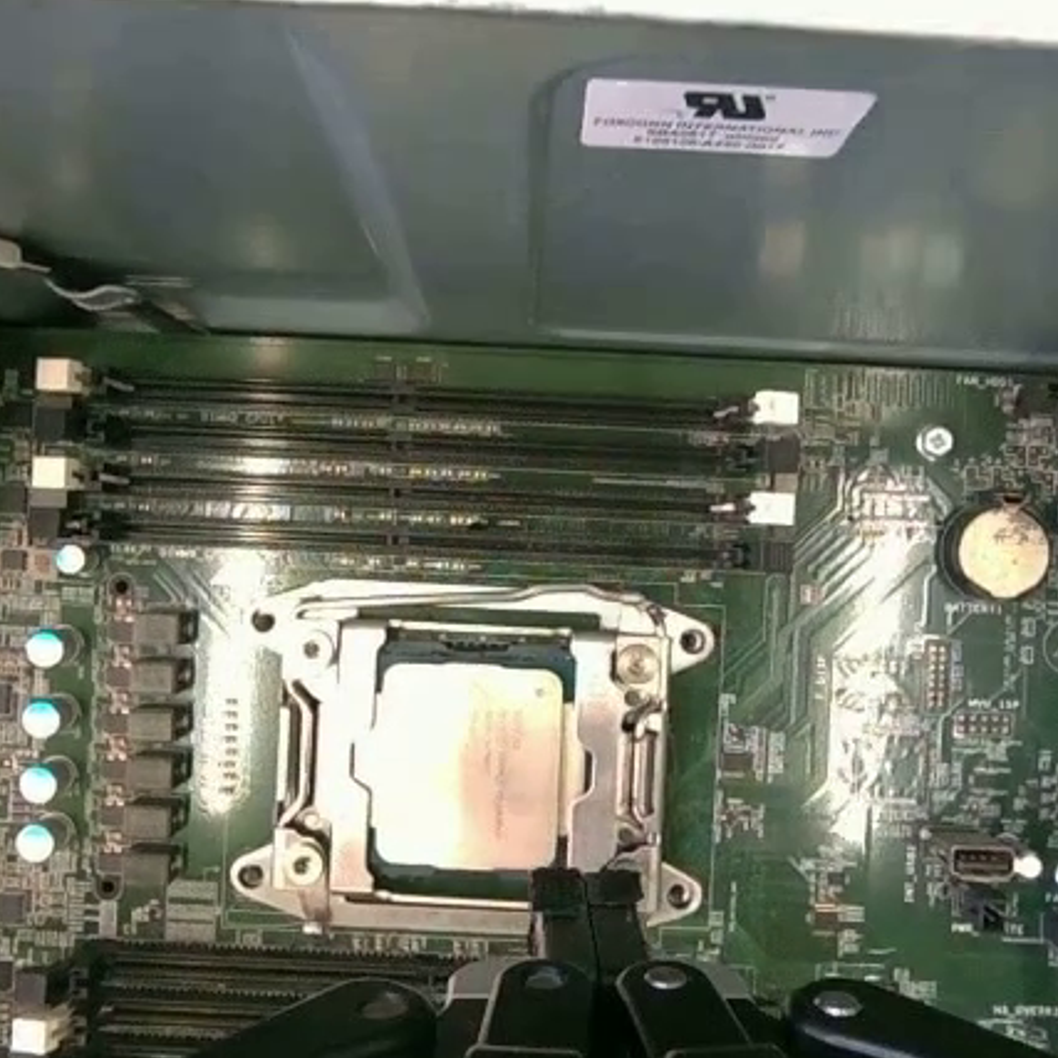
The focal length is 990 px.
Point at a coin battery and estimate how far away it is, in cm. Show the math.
Pixel: (997, 548)
Edges: (941, 566), (1049, 539)
Size in pixels = √((1049 - 941)² + (566 - 539)²) = 111 px
Actual size ≈ 2.4 cm
Distance from the camera = focal length · actual size / size in pixels = 990 · 2.4 / 111 = 21.4 cm
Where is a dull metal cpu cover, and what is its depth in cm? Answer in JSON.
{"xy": [633, 761], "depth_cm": 21.0}
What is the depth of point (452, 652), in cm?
21.2
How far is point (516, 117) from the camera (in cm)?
11.0
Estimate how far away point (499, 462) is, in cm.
21.5
